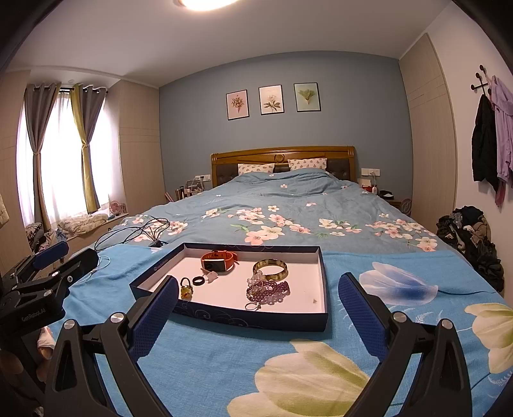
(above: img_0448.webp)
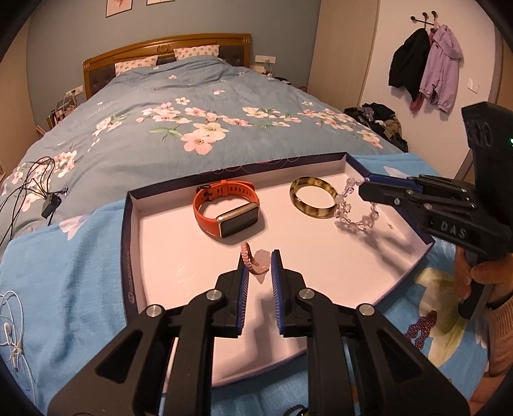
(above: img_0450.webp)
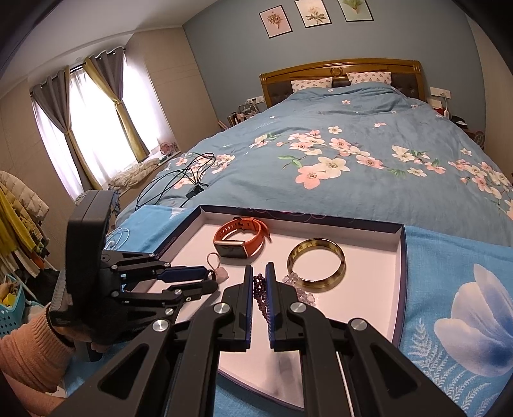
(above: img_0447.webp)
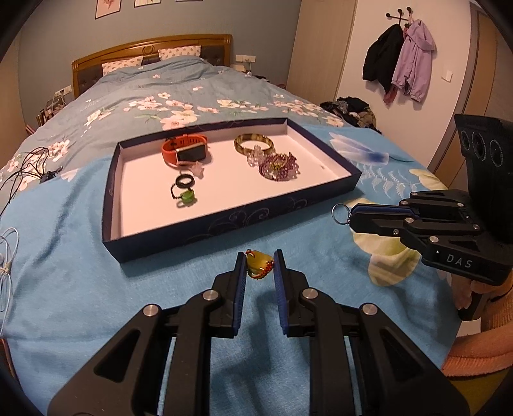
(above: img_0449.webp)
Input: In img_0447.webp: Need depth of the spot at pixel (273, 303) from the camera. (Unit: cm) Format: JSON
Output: {"result_cm": 8}
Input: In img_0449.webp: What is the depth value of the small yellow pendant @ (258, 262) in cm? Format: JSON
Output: {"result_cm": 12}
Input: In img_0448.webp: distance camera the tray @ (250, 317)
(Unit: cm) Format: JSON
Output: {"result_cm": 22}
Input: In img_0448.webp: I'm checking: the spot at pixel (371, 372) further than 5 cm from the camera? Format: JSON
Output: {"result": true}
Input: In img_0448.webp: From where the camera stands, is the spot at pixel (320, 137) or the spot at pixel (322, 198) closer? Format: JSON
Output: {"result": "spot at pixel (322, 198)"}
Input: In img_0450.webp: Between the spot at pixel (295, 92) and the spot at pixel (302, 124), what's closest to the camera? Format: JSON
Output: {"result": "spot at pixel (302, 124)"}
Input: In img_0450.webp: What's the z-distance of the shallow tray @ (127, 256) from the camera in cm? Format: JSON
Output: {"result_cm": 13}
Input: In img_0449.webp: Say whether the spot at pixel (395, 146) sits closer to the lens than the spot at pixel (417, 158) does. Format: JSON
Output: {"result": true}
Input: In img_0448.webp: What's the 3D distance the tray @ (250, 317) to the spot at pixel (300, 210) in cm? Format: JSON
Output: {"result_cm": 91}
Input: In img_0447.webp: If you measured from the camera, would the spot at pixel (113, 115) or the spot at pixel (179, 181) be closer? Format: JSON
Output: {"result": "spot at pixel (179, 181)"}
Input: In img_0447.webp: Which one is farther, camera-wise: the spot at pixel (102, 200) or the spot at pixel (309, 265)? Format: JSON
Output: {"result": "spot at pixel (309, 265)"}
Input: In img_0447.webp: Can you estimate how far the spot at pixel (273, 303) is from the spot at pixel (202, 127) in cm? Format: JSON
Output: {"result_cm": 287}
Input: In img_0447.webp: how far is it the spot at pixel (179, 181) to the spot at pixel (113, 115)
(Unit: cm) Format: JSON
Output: {"result_cm": 205}
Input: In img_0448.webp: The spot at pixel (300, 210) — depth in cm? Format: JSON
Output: {"result_cm": 107}
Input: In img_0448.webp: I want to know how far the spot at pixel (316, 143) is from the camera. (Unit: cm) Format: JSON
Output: {"result_cm": 216}
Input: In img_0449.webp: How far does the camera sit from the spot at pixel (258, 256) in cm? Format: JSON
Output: {"result_cm": 13}
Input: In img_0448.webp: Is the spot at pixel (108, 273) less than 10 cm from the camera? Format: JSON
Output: {"result": false}
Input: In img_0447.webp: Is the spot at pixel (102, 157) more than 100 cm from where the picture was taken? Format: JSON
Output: {"result": true}
